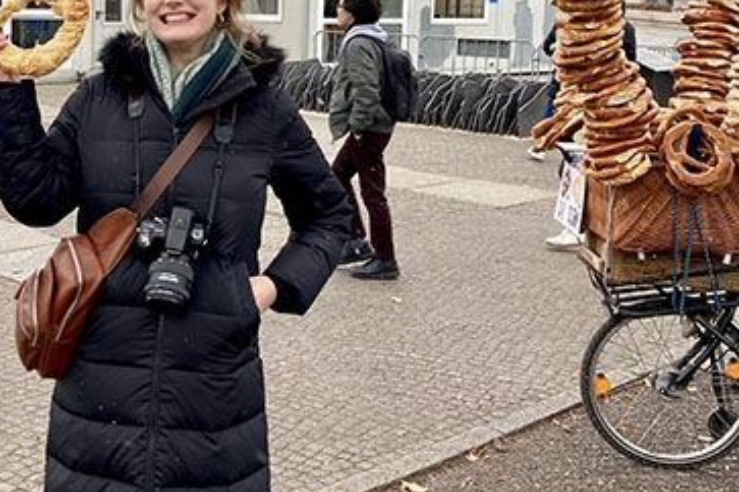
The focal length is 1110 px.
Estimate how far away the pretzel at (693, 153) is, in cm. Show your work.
Edge pixels: (662, 157), (734, 157)
Real size ≈ 28.6 cm
Size in pixels = 734 - 662 = 72 px
Depth = focal length × real size / size in pixels = 1110 × 28.6 / 72 = 440.9 cm
